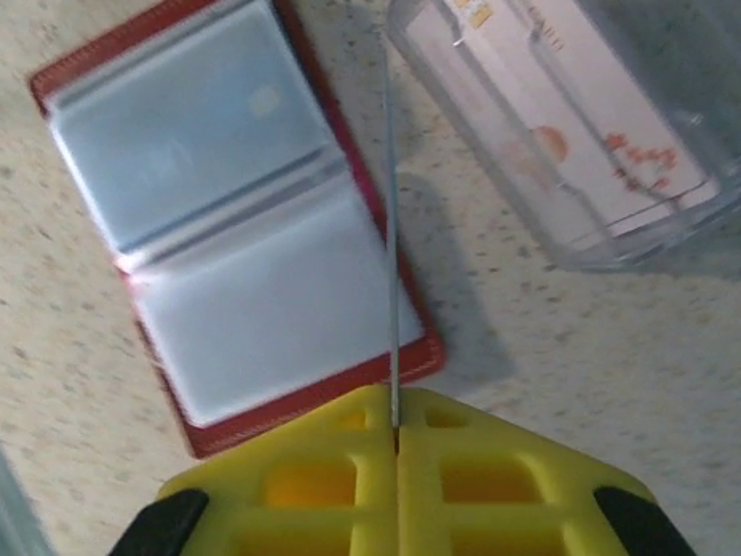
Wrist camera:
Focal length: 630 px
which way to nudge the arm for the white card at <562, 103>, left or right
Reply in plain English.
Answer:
The white card at <562, 103> is positioned to the gripper's right.
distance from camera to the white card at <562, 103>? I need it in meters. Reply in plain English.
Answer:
The scene depth at the white card at <562, 103> is 0.174 m.
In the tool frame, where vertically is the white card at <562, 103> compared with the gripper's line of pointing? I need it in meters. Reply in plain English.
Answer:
In the wrist view, the vertical jog that puts the tool tip in line with the white card at <562, 103> is 0.016 m up.
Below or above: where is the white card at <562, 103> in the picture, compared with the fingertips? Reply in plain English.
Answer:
The white card at <562, 103> appears above the fingertips in the picture.
